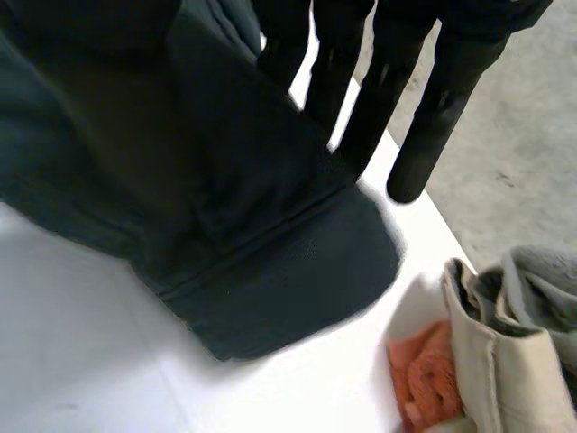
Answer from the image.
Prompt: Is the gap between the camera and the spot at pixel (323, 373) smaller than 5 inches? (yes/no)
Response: No

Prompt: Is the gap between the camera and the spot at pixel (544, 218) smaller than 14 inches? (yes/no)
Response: No

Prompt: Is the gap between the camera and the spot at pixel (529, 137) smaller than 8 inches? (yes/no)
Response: No

